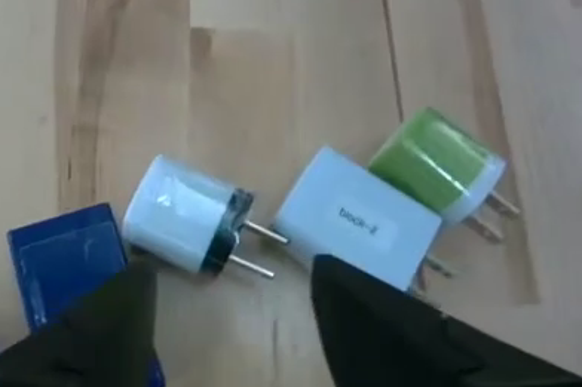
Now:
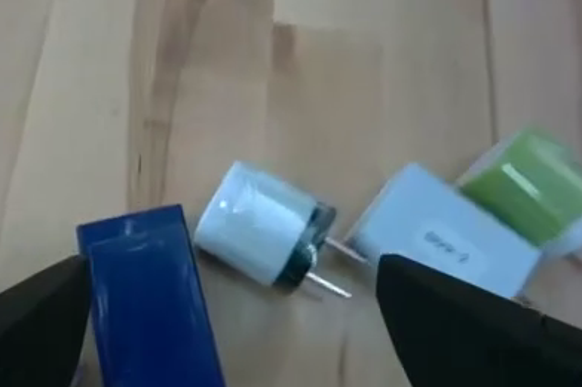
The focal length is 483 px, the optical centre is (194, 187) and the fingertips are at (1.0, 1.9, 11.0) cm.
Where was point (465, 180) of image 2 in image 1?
[374, 158]
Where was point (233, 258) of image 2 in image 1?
[160, 249]
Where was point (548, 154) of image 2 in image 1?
[444, 129]
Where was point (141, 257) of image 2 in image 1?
[72, 256]
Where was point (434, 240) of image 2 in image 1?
[347, 216]
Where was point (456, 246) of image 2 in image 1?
[366, 219]
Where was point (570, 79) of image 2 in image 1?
[464, 61]
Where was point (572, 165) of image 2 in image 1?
[464, 137]
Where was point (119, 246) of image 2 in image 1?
[49, 248]
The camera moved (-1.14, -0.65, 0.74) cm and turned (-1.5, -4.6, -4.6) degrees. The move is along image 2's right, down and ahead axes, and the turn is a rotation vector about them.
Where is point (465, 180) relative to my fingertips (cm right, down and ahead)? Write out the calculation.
Match in image 1: (374, 158)
Lens distortion: small
Without the rotation = (374, 158) rotated by (1.5, 4.6, 4.6) degrees = (422, 161)
Disparity in x = 422 - 465 = -43 px
Pixels from centre = 422 - 194 = 228 px
Depth = (focal length × move right - pixels from centre × move ahead) / disparity = (483 × (-1.14) - 228 × 0.74) / (-43) = (-550.62 - 168.72) / (-43) = -719.34 / (-43) = 16.7 cm
Right of the camera = (x - centre x) × depth / focal length = (465 - 194) × 16.7 / 483 = 9.4 cm
Down from the camera = (y - centre y) × depth / focal length = (180 - 187) × 16.7 / 483 = -0.2 cm
Offset = (right, down, depth) - fingertips = (9.4, -0.2, 16.7) - (1.0, 1.9, 11.0) = (8.4, -2.1, 5.7) cm
Between the fingers? no
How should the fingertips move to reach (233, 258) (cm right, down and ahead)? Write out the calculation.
Match in image 1: (160, 249)
Lens distortion: small
Without the rotation = (160, 249) rotated by (1.5, 4.6, 4.6) degrees = (195, 235)
Disparity in x = 195 - 233 = -38 px
Pixels from centre = 195 - 194 = 1 px
Depth = (focal length × move right - pixels from centre × move ahead) / disparity = (483 × (-1.14) - 1 × 0.74) / (-38) = (-550.62 - 0.74) / (-38) = -551.36 / (-38) = 14.5 cm
Right of the camera = (x - centre x) × depth / focal length = (233 - 194) × 14.5 / 483 = 1.2 cm
Down from the camera = (y - centre y) × depth / focal length = (258 - 187) × 14.5 / 483 = 2.1 cm
Offset = (right, down, depth) - fingertips = (1.2, 2.1, 14.5) - (1.0, 1.9, 11.0) = (0.2, 0.2, 3.5) cm
Between the fingers? no
